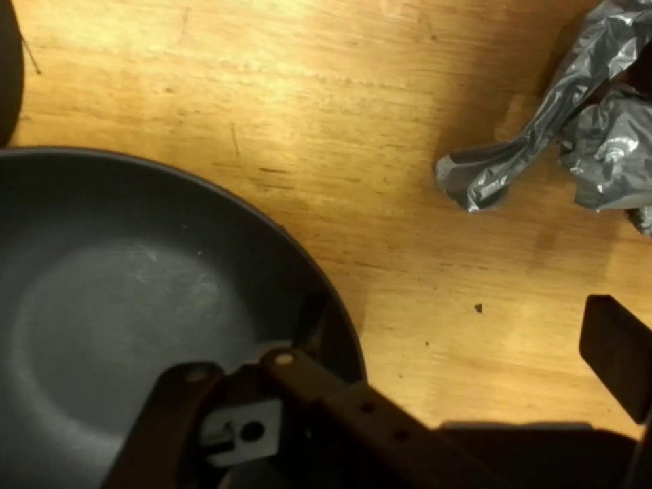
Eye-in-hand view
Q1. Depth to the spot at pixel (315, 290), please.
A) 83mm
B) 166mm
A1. B

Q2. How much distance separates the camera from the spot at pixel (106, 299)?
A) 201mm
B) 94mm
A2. A

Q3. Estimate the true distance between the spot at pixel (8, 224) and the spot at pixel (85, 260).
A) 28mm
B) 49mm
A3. A

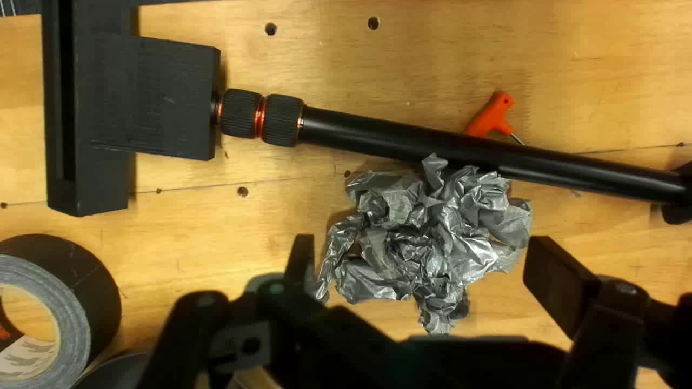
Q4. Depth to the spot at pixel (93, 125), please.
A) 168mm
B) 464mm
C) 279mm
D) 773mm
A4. C

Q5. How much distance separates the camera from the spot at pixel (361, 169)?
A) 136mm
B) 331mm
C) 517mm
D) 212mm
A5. B

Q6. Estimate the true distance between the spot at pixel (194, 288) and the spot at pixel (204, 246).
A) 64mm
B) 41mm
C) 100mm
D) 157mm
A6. B

